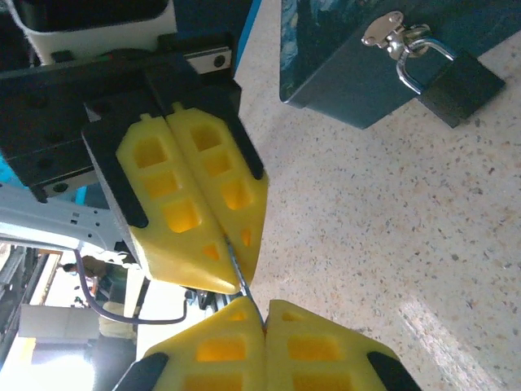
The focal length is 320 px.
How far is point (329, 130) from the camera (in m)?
0.299
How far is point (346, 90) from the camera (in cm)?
21.0
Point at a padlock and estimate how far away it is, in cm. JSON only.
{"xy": [464, 85], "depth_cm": 16.4}
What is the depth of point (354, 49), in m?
0.177
